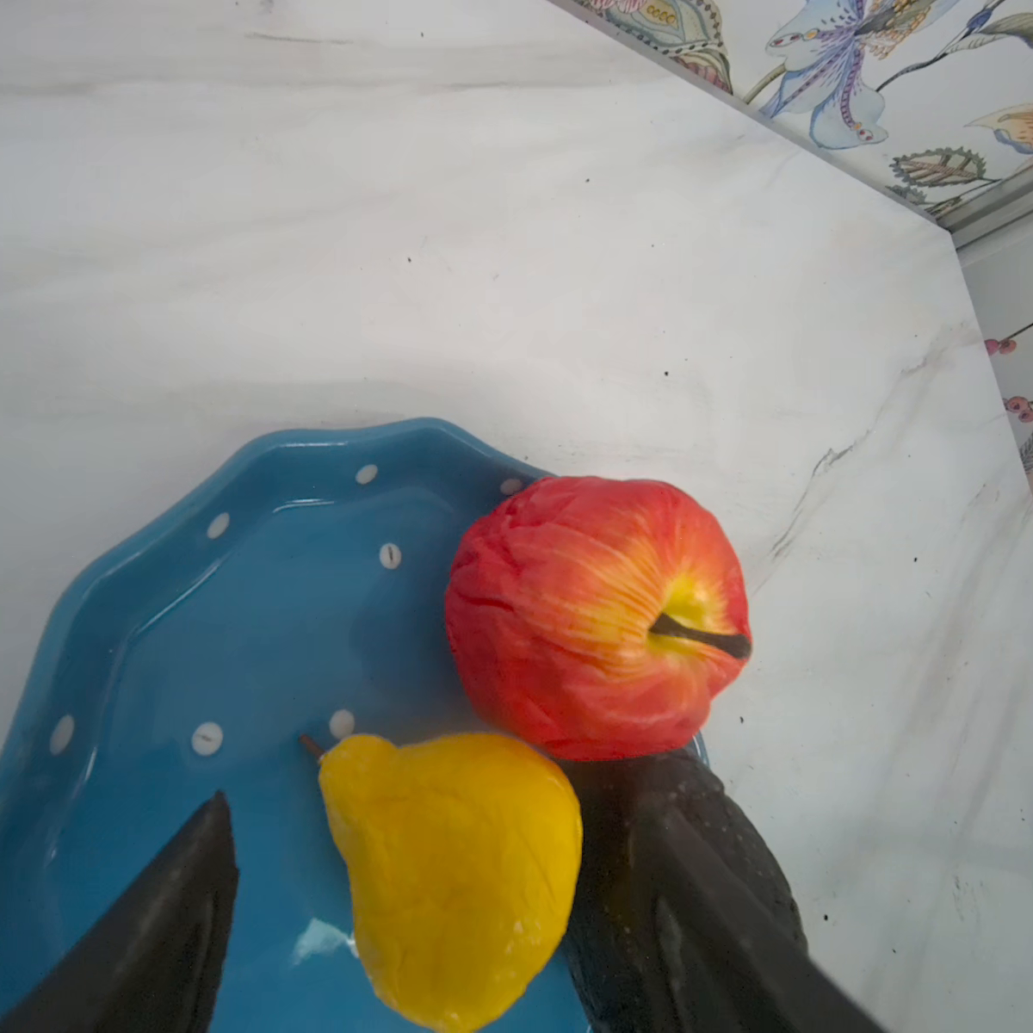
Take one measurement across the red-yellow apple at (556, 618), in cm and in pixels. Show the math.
Physical size ~ 7.2 cm
Opposite edges: (445, 618), (748, 618)
Apparent size = 748 - 445 = 303 px
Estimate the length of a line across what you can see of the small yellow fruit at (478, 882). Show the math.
Physical size ~ 4.3 cm
Opposite edges: (350, 885), (575, 881)
Apparent size = sqrt((575 - 350)**2 + (885 - 881)**2) = 225 px
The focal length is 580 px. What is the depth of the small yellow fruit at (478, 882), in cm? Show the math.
Depth = focal length * physical size / apparent size = 580 * 4.3 / 225 = 11.1 cm
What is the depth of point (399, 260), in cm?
20.8
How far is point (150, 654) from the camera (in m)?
0.131
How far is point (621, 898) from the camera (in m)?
0.137
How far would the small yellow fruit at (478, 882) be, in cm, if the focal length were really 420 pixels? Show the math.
Depth = focal length * physical size / apparent size = 420 * 4.3 / 225 = 8.0 cm
